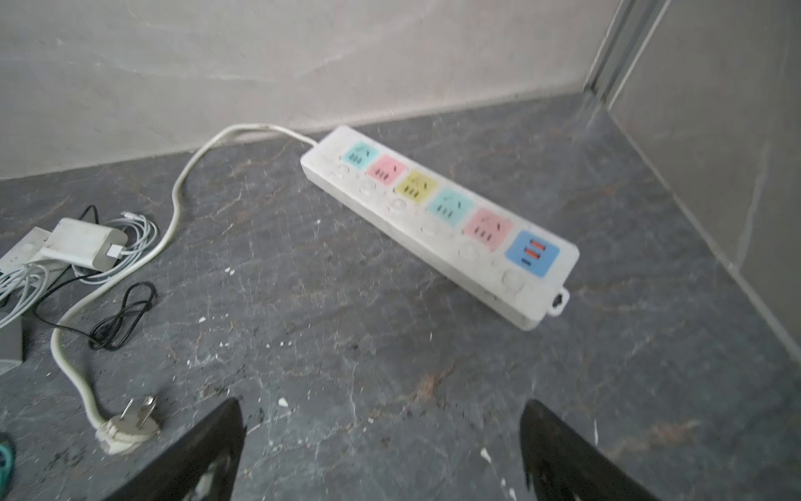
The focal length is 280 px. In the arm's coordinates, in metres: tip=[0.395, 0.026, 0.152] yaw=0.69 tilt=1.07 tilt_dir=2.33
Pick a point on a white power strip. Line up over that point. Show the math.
White power strip: pixel (438, 216)
Where the gripper would land: (409, 436)
Offset right in the image ~ 0.036 m
Offset up in the image ~ 0.171 m
Image right, in the arm's axes = (cos(yaw), sin(yaw)) = (cos(0.69), sin(0.69)) = (0.771, 0.637)
Image up, in the arm's axes = (-sin(yaw), cos(yaw)) = (-0.637, 0.771)
Move = offset right * image right + offset up * image up = 0.036 * (0.771, 0.637) + 0.171 * (-0.637, 0.771) = (-0.081, 0.155) m
New position = tip + move = (0.395, 0.026) + (-0.081, 0.155) = (0.314, 0.181) m
Distance to move = sqrt((-0.081)**2 + 0.155**2) = 0.175 m
Already lined up (within 0.02 m)? 0.175 >= 0.02, so no
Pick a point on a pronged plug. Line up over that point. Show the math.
Pronged plug: pixel (130, 427)
Where the gripper would land: (409, 436)
Offset right in the image ~ -0.223 m
Offset up in the image ~ 0.004 m
Image right, in the arm's axes = (cos(yaw), sin(yaw)) = (cos(0.69), sin(0.69)) = (0.771, 0.637)
Image up, in the arm's axes = (-sin(yaw), cos(yaw)) = (-0.637, 0.771)
Move = offset right * image right + offset up * image up = -0.223 * (0.771, 0.637) + 0.004 * (-0.637, 0.771) = (-0.174, -0.139) m
New position = tip + move = (0.395, 0.026) + (-0.174, -0.139) = (0.221, -0.113) m
Distance to move = sqrt((-0.174)**2 + (-0.139)**2) = 0.223 m
Already lined up (within 0.02 m)? 0.223 >= 0.02, so no
